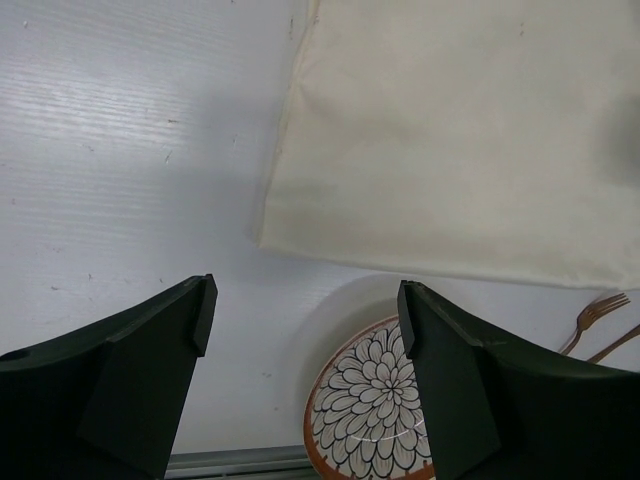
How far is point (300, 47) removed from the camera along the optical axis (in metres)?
0.294

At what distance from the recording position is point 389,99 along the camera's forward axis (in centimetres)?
32.1

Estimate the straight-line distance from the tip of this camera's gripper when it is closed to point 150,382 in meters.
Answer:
0.064

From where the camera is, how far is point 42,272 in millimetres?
289

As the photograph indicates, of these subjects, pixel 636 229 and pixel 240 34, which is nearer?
pixel 240 34

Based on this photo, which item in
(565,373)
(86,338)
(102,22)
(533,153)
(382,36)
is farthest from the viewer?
(533,153)

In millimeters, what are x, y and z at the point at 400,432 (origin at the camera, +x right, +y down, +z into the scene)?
(87, 203, 420)

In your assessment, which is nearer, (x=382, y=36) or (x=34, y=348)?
(x=34, y=348)

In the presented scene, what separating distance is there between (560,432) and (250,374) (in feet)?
1.092

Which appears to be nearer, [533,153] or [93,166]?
[93,166]

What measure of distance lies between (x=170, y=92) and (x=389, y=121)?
0.172 metres

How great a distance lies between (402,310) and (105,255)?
243 millimetres

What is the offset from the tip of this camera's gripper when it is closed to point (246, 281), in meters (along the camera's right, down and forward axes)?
(-0.057, 0.016, 0.186)

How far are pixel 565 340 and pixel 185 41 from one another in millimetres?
505

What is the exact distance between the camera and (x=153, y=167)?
0.952ft

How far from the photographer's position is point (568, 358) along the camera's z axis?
77 mm

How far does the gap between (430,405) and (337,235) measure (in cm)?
23.6

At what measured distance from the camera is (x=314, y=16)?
0.950 feet

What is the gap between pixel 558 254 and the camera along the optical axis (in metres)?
0.418

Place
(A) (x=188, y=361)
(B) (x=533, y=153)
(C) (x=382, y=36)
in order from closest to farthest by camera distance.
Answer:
(A) (x=188, y=361), (C) (x=382, y=36), (B) (x=533, y=153)

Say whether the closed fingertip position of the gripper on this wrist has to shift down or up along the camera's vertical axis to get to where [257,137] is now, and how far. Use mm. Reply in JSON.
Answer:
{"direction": "up", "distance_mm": 99}

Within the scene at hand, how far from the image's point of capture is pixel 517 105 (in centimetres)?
35.3

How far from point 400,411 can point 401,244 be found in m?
0.184

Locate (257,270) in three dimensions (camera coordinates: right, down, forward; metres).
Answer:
(-0.053, 0.023, 0.335)

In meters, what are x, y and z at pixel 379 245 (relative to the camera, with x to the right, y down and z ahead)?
(0.054, 0.002, 0.357)

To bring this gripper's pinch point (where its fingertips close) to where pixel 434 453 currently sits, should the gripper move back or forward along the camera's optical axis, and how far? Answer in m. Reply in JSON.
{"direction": "back", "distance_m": 0.039}

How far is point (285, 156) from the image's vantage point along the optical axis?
1.024 ft
